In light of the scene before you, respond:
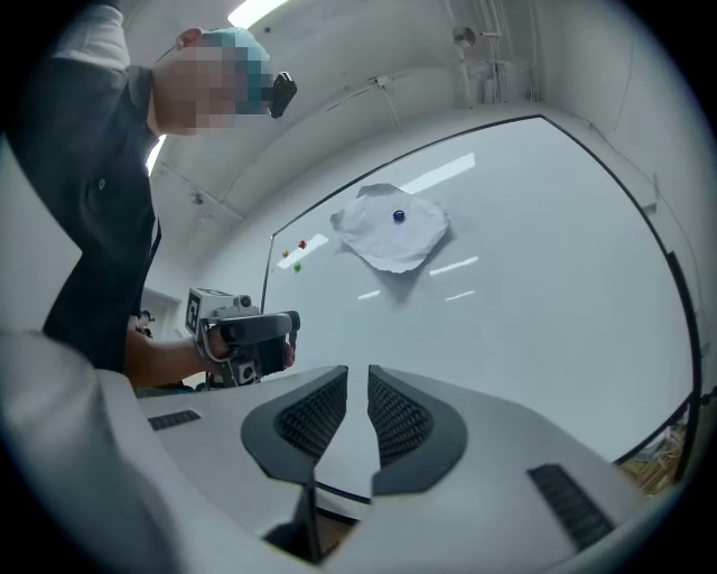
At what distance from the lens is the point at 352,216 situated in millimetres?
468

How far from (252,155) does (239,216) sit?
97.4cm

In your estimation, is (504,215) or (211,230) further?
(211,230)

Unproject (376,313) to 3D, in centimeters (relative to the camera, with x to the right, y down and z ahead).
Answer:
(3.9, 6.1, 35.8)

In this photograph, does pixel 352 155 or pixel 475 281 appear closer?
pixel 475 281

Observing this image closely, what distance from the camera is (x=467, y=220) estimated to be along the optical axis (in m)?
0.313

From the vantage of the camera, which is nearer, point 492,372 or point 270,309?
point 492,372

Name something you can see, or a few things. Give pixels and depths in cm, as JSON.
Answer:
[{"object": "paper", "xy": [392, 231], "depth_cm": 40.0}]

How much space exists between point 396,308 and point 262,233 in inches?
72.71

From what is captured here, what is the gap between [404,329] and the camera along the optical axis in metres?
0.318

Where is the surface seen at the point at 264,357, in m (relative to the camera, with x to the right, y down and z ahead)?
(-0.130, 0.100, 0.207)

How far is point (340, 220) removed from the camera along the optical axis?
1.541ft

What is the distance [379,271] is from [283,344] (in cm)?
25.4

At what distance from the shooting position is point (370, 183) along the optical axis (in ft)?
1.652

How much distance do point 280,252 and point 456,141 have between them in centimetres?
73.8

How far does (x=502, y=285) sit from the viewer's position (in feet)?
0.813

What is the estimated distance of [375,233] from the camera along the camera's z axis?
0.423m

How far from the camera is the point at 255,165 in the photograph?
143.1 cm
